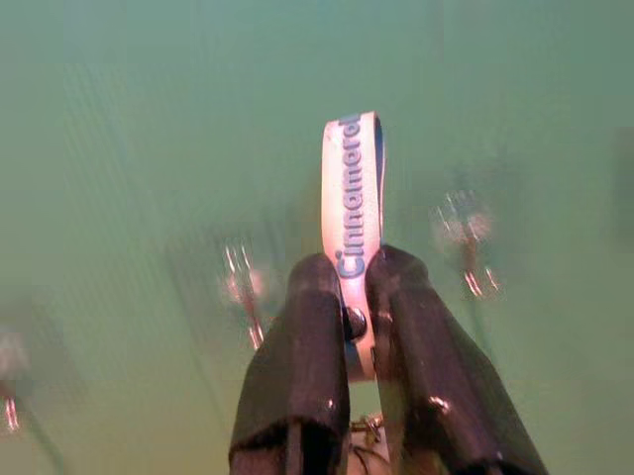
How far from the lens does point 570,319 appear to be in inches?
6.71

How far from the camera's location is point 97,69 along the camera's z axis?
0.116 m

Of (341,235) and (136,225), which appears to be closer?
(341,235)

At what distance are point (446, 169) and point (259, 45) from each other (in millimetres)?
74

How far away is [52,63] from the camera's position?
0.376ft

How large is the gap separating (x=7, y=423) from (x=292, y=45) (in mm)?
177

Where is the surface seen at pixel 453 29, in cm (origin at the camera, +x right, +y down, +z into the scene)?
(4.1, -6.4, 12.5)

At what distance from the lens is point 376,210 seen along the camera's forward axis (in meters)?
0.098

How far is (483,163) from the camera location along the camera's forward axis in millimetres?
142

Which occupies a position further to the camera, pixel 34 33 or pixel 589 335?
pixel 589 335

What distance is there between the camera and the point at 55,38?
0.369 ft

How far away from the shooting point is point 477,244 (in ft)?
0.503

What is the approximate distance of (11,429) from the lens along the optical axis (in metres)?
0.157

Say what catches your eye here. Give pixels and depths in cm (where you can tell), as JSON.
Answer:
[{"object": "white key strap", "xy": [354, 198], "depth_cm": 9.9}, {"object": "metal key ring", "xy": [366, 427]}]

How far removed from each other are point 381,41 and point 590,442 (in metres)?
0.212

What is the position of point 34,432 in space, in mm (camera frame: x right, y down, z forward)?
(-114, 79, 159)

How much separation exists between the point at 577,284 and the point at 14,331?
0.712ft

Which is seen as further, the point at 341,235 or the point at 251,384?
the point at 341,235
